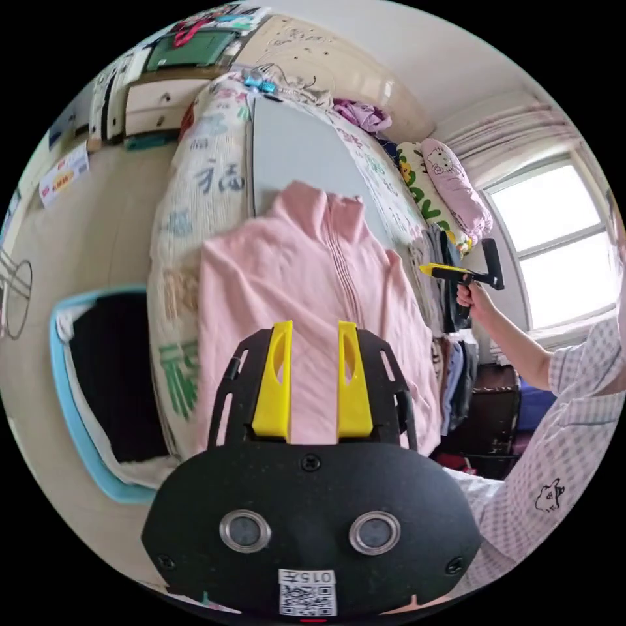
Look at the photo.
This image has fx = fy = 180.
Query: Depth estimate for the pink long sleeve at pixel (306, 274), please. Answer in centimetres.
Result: The camera is 30.2 cm from the pink long sleeve at pixel (306, 274).
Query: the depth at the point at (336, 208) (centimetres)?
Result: It's 31.4 cm away.
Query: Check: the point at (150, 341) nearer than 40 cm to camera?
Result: yes
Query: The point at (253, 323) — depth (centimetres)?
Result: The camera is 24.1 cm from the point at (253, 323).
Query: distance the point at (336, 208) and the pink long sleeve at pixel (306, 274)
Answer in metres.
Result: 0.148 m
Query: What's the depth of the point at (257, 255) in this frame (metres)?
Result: Around 0.259 m.
